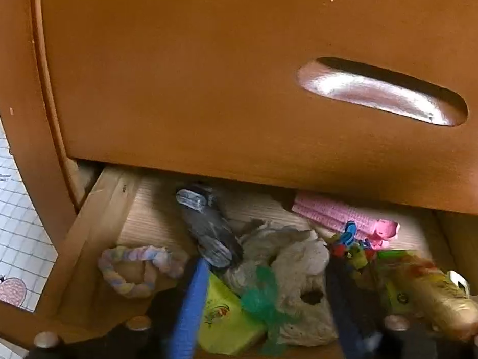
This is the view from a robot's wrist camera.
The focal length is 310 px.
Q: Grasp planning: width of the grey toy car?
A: Approx. 1.2 inches
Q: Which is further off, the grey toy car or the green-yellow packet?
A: The grey toy car
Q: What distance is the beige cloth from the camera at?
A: Approx. 9.5 inches
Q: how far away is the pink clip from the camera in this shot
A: Approx. 11.7 inches
